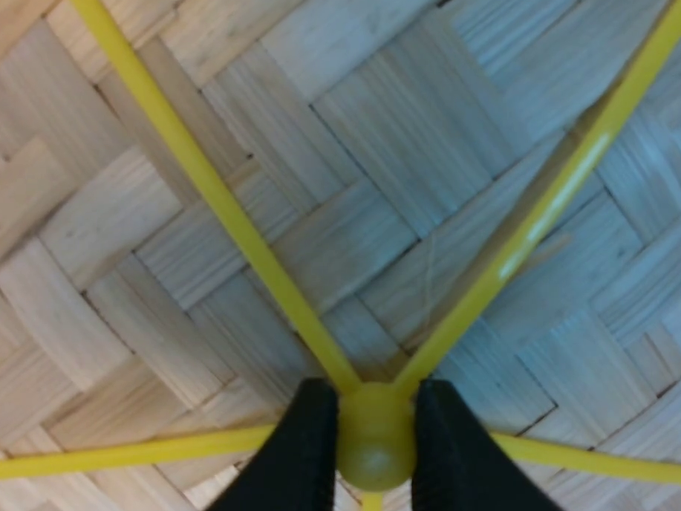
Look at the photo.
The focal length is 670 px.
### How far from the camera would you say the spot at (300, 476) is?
Approx. 3.3 in.

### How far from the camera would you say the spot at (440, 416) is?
Approx. 3.9 in.

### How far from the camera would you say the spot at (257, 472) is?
Approx. 3.3 in.

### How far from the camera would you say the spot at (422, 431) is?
Approx. 4.1 in.

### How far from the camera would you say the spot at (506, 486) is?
Approx. 3.2 in.

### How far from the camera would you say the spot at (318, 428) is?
Approx. 3.8 in.

